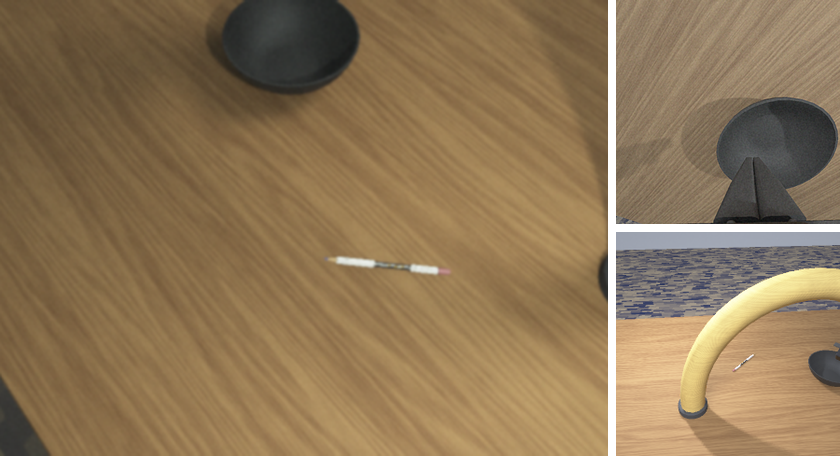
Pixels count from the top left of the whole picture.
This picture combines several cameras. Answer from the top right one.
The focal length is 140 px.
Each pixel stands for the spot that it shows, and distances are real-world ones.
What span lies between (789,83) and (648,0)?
0.204m

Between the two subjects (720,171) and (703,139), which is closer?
(703,139)

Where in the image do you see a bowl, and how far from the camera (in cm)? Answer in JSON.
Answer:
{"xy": [780, 139], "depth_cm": 24.3}

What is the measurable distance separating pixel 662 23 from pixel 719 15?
7.0cm

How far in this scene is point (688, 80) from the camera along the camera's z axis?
20.7 cm

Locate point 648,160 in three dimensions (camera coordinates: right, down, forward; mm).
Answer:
(-152, 93, 284)

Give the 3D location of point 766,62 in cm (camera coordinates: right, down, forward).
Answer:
(5.5, -6.9, 18.8)

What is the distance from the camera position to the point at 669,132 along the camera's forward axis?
252 mm

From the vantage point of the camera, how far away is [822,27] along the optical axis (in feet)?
0.540

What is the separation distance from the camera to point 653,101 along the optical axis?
0.740ft

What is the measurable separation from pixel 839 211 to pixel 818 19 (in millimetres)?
474

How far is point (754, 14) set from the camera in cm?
16.5

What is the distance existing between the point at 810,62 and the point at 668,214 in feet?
1.533

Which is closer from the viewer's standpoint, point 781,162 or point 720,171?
point 781,162

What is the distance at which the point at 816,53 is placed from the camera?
0.585ft

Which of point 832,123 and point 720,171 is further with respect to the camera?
point 720,171

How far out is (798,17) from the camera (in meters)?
0.162

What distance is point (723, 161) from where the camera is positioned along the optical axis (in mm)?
212
